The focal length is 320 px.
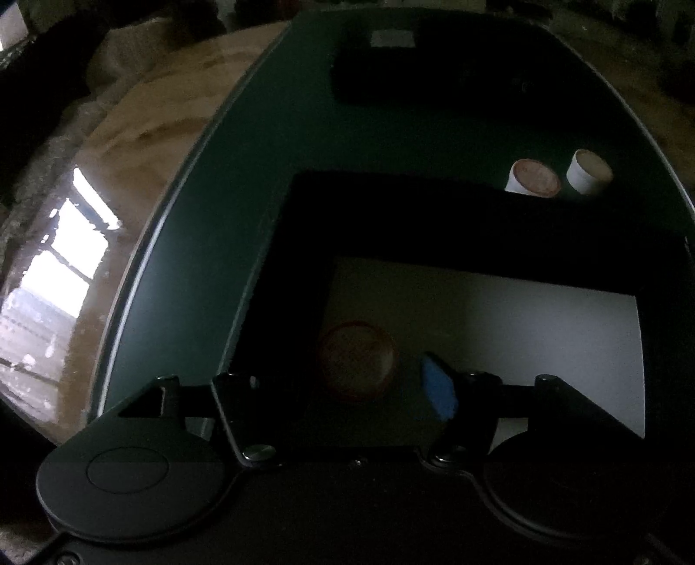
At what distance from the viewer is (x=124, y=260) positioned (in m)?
0.24

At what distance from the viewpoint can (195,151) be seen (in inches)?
11.55

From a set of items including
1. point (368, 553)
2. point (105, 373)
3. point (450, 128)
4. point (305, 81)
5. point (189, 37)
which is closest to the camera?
point (368, 553)

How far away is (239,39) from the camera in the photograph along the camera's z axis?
0.52m

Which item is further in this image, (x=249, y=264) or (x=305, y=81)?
(x=305, y=81)

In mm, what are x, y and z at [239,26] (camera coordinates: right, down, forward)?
(-684, -1502, 1387)

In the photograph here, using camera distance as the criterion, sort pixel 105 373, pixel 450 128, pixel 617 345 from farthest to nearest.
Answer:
pixel 450 128
pixel 105 373
pixel 617 345

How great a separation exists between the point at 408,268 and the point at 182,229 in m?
0.18

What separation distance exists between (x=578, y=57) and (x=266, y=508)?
70.9cm

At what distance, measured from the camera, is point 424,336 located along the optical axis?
180 mm

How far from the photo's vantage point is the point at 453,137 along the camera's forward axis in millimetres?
264

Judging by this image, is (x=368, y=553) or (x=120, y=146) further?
(x=120, y=146)

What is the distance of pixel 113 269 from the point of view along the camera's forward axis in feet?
0.79

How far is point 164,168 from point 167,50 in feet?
3.41

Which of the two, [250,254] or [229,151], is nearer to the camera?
[250,254]

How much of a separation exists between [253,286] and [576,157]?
26.7 centimetres

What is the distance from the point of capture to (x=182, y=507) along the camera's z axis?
42 mm

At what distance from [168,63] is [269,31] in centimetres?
25.5

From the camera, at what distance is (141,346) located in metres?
0.19

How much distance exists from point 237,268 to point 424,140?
0.624 feet

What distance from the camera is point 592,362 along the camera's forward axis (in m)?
0.16

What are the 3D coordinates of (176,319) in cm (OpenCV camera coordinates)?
(-12.6, 2.6, 20.2)

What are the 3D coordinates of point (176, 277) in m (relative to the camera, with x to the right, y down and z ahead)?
(-0.135, -0.003, 0.219)
